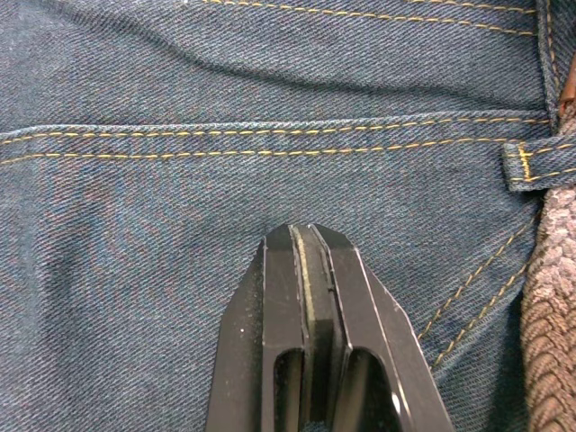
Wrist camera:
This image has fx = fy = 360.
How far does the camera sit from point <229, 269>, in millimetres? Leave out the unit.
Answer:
100
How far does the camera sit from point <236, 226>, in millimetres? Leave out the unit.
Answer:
97
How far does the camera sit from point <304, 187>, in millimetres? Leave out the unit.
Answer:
99
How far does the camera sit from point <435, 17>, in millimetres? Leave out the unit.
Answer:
101
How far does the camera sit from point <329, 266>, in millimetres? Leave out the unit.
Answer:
70
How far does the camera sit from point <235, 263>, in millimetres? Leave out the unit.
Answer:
99
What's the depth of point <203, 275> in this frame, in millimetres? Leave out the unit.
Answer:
97
